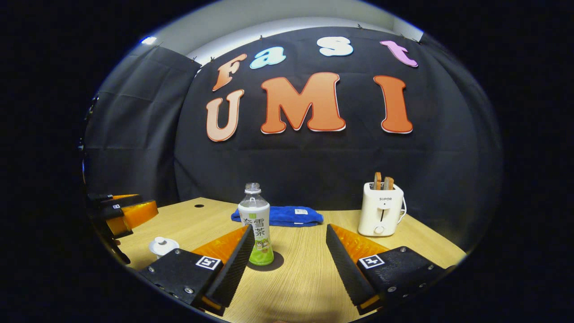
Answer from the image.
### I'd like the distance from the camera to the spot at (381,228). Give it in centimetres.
25.1

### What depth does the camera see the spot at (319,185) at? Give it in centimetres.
47.9

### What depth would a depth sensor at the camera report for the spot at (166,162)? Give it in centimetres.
69.5

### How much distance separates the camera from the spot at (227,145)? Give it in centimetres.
59.4

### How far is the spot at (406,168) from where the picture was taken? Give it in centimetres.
35.3

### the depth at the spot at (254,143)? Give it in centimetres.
54.2

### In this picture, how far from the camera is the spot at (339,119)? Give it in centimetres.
41.8

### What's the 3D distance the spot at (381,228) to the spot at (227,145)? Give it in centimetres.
65.3

